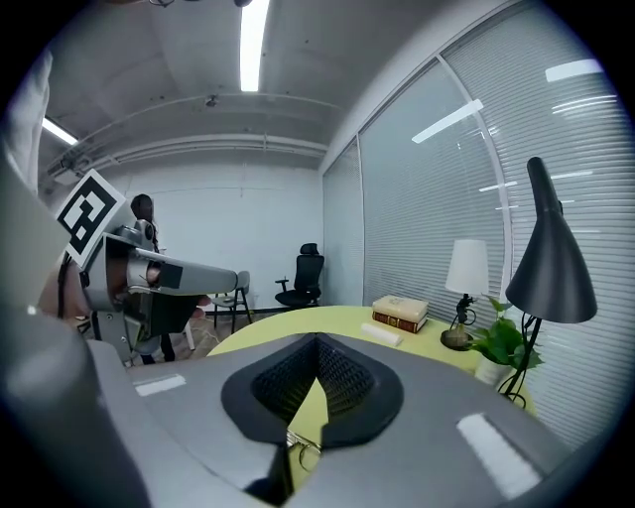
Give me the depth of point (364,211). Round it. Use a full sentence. The range from the camera to point (364,211) is 139 centimeters.
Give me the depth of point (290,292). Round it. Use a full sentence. The range from the camera to point (290,292) is 220 centimeters.
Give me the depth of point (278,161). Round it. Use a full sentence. The range from the camera to point (278,161) is 235 centimeters.
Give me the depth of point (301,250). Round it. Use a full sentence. The range from the camera to point (301,250) is 236 centimeters.
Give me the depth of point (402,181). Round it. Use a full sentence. The range from the camera to point (402,181) is 93 centimeters.
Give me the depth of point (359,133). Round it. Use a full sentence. The range from the camera to point (359,133) is 134 centimeters.
